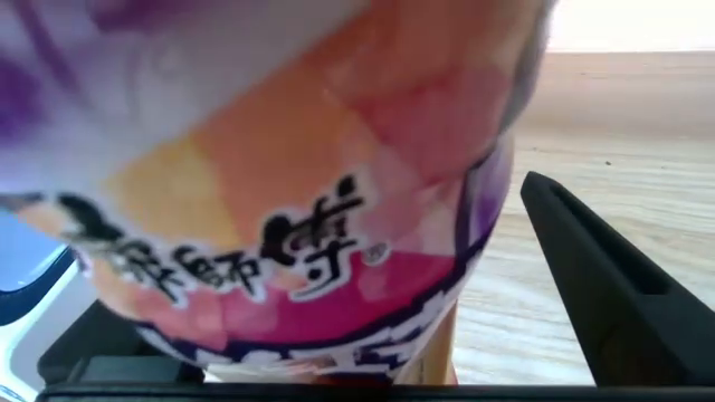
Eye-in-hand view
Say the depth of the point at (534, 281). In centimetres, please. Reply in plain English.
16 centimeters.
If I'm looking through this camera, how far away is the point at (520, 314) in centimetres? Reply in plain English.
I'd say 15 centimeters.
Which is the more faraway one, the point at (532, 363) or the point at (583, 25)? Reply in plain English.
The point at (583, 25) lies farther out.
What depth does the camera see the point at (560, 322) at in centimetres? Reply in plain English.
Roughly 15 centimeters.
